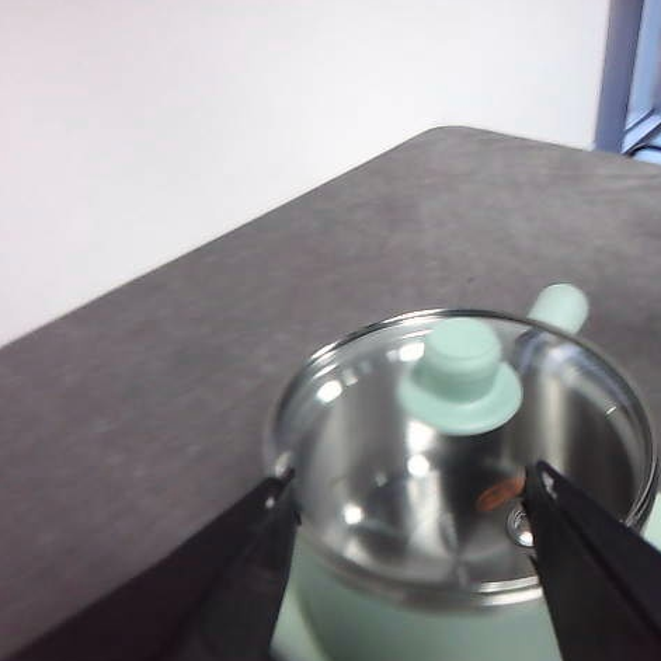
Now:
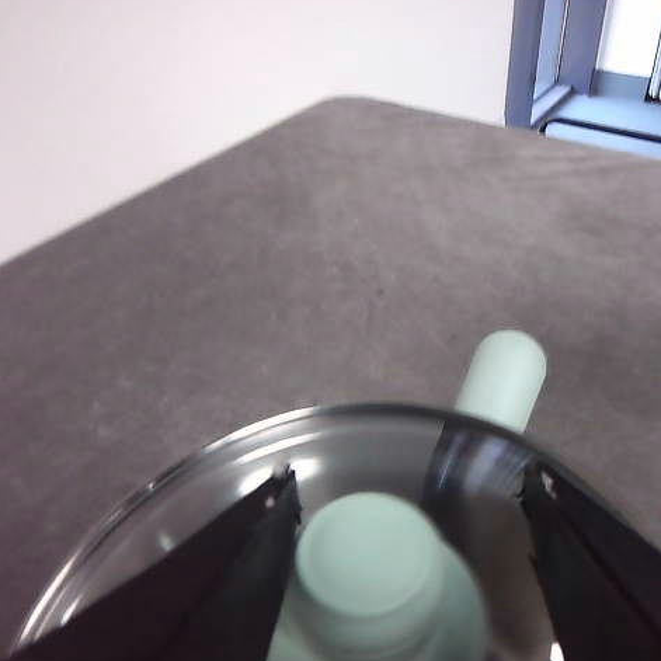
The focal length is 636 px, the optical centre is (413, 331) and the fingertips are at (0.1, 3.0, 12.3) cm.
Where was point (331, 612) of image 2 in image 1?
[443, 355]
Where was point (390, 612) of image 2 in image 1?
[473, 357]
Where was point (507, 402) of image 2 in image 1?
[560, 319]
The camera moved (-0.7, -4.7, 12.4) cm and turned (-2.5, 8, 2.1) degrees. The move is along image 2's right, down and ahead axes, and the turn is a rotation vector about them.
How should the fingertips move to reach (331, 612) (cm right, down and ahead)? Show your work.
Match in image 1: (443, 355)
Lens distortion: small
With the camera's turn undone = (443, 355) rotated by (2.5, -8, -2.1) degrees = (354, 328)
Parallax in y = 328 - 612 = -284 px
Pixels from centre = 328 - 331 = -3 px
Depth = (focal length * move down - pixels from centre * move ahead) / parallax = (636 * (-4.7) - (-3) * 12.4) / (-284) = (-2989.2 - (-37.2)) / (-284) = -2952 / (-284) = 10.4 cm
Right of the camera = (x - centre x) * depth / focal length = (331 - 413) * 10.4 / 636 = -1.3 cm
Down from the camera = (y - centre y) * depth / focal length = (612 - 331) * 10.4 / 636 = 4.6 cm
From the fingertips = (right, down, depth) - fingertips = (-1.3, 4.6, 10.4) - (0.1, 3.0, 12.3) = (-1.4, 1.6, -1.9) cm
Is that point where the fingertips would close? yes
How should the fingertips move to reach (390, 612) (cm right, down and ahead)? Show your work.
Match in image 1: (473, 357)
Lens distortion: small
With the camera's turn undone = (473, 357) rotated by (2.5, -8, -2.1) degrees = (384, 329)
Parallax in y = 329 - 612 = -283 px
Pixels from centre = 329 - 331 = -2 px
Depth = (focal length * move down - pixels from centre * move ahead) / parallax = (636 * (-4.7) - (-2) * 12.4) / (-283) = (-2989.2 - (-24.8)) / (-283) = -2964.4 / (-283) = 10.5 cm
Right of the camera = (x - centre x) * depth / focal length = (390 - 413) * 10.5 / 636 = -0.4 cm
Down from the camera = (y - centre y) * depth / focal length = (612 - 331) * 10.5 / 636 = 4.6 cm
From the fingertips = (right, down, depth) - fingertips = (-0.4, 4.6, 10.5) - (0.1, 3.0, 12.3) = (-0.5, 1.6, -1.8) cm
Is that point where the fingertips would close? yes
